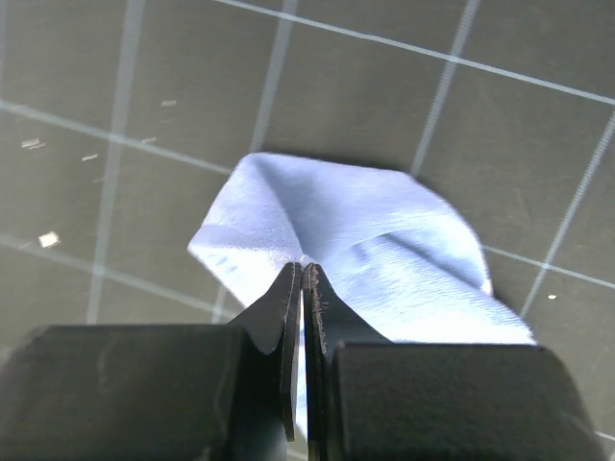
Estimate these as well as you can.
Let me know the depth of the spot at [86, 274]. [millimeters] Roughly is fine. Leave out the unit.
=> 305
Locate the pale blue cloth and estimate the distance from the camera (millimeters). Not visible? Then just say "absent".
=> [376, 235], 239 millimeters
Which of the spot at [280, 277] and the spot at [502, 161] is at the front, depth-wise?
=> spot at [280, 277]
